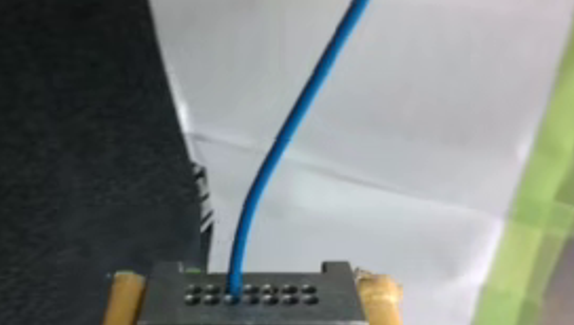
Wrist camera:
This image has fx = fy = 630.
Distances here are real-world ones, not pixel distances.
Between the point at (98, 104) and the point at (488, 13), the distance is 30.3 cm.
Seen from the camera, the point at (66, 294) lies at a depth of 45.6 cm.
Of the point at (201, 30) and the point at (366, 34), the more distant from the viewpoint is the point at (201, 30).
